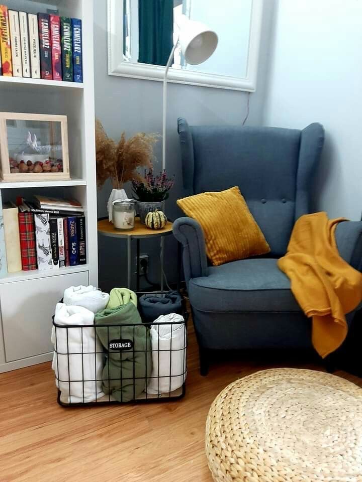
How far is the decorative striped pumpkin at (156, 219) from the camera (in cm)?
171.1
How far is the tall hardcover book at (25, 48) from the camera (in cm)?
133.2
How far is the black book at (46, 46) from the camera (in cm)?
136.3
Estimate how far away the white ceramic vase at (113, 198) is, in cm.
174.6
